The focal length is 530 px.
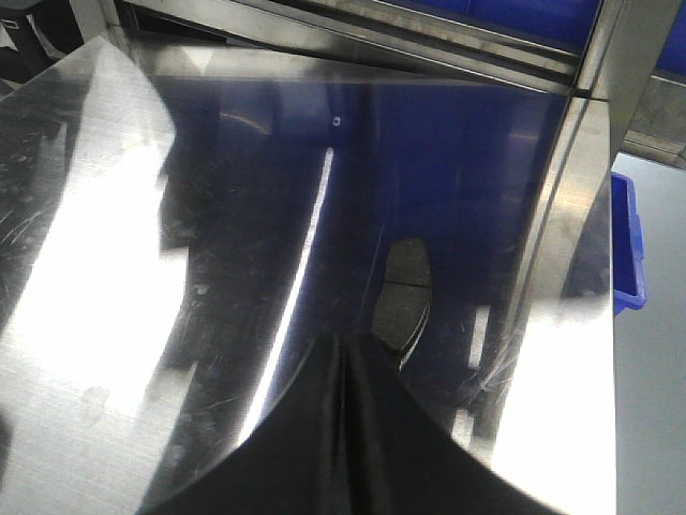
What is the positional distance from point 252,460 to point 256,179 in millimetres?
413

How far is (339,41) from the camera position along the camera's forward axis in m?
0.62

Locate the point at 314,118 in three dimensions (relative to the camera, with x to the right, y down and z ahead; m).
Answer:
(-0.028, -0.124, 0.540)

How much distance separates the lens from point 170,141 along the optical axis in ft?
1.67

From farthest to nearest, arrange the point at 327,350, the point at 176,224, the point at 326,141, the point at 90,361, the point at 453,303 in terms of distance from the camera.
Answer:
the point at 326,141 > the point at 176,224 > the point at 453,303 > the point at 90,361 > the point at 327,350

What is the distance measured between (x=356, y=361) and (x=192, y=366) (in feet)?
0.86

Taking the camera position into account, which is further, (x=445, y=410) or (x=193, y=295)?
(x=193, y=295)

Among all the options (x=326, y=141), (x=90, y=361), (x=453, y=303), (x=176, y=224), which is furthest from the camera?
(x=326, y=141)

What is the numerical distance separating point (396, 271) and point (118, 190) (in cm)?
25.2

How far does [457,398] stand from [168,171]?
1.033 feet

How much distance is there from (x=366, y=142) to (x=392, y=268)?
0.570 feet

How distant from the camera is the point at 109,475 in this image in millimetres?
290

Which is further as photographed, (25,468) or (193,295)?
(193,295)

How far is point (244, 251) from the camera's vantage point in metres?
0.41

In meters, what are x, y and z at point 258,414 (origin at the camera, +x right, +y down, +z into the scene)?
(-0.049, 0.104, 0.316)

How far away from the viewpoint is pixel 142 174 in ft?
1.55

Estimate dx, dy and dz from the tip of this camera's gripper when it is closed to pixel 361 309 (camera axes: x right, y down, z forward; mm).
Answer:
(14, 18, 249)

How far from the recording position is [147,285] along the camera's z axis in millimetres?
384

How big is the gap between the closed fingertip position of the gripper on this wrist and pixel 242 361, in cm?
23.4

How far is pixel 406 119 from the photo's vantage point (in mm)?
539

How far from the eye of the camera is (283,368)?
0.34 metres

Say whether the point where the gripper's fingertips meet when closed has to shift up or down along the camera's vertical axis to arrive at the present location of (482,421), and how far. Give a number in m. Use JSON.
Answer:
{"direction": "down", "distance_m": 0.076}

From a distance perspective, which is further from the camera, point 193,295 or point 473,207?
point 473,207

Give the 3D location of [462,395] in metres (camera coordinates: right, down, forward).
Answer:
(0.074, 0.095, 0.324)

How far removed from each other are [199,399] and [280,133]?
0.28 metres

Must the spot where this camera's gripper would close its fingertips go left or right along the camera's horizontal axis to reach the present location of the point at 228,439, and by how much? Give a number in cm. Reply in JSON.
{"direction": "left", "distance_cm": 6.5}

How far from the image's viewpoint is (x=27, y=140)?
507mm
